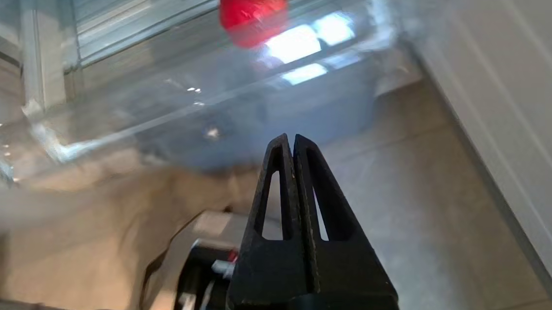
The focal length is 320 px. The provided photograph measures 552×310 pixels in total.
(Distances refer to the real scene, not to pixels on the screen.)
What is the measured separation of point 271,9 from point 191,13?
210mm

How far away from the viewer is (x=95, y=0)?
466mm

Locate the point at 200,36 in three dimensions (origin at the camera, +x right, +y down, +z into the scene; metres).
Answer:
(-0.121, -0.190, 0.497)

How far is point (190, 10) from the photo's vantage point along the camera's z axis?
0.489 metres

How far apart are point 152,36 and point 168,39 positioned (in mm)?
27

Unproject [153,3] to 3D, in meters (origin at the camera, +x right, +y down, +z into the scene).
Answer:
(-0.186, -0.230, 0.469)

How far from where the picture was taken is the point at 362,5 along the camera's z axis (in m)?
0.342

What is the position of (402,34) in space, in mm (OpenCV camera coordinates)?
(141, -136, 357)

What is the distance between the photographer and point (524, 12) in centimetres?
18.8

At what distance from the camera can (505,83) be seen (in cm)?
23.0

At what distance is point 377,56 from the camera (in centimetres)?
37.1

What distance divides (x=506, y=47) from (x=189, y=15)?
432 mm

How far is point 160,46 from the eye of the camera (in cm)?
50.7

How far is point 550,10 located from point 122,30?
51.5cm

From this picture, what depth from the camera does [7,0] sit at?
0.411m

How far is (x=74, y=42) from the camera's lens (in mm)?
483

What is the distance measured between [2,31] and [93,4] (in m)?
0.127
